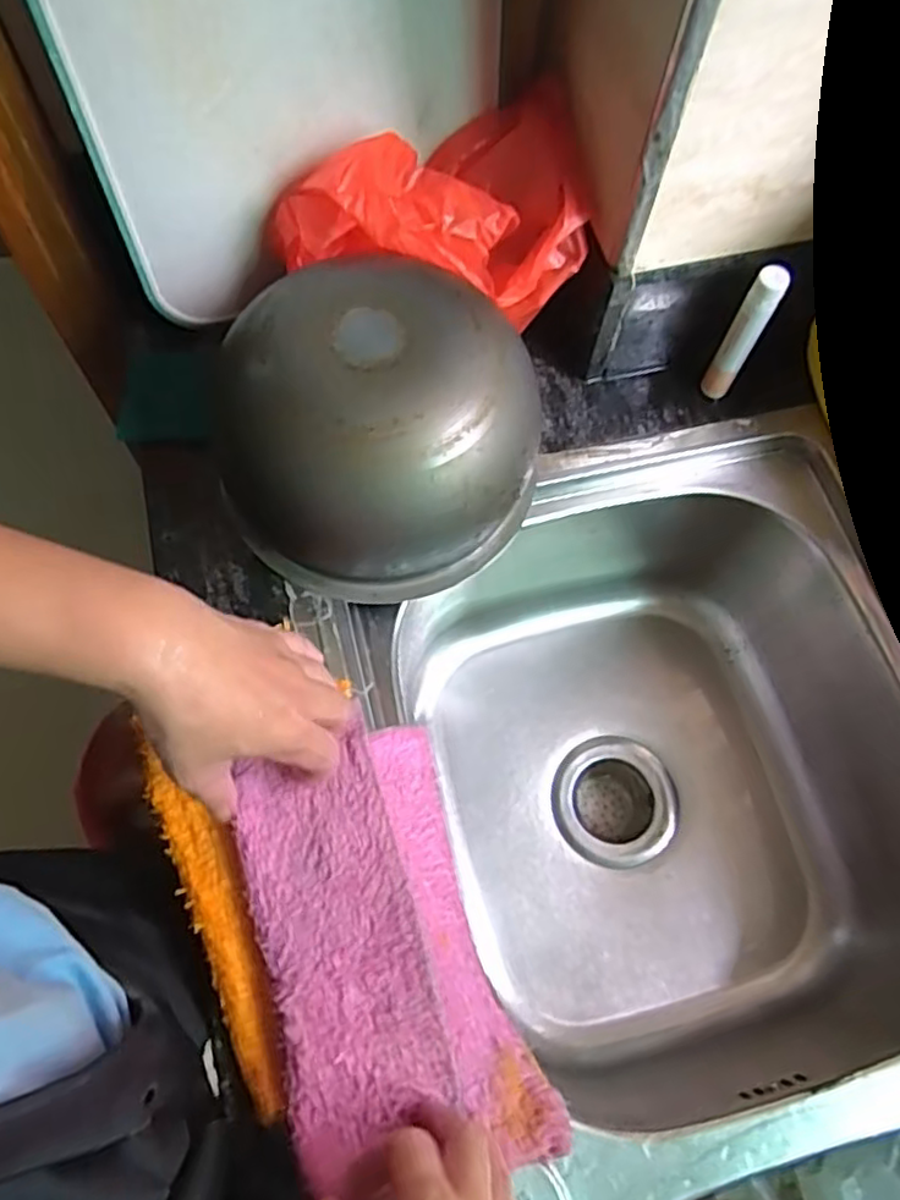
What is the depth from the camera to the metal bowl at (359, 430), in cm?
50.3
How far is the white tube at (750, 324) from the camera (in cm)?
56.5
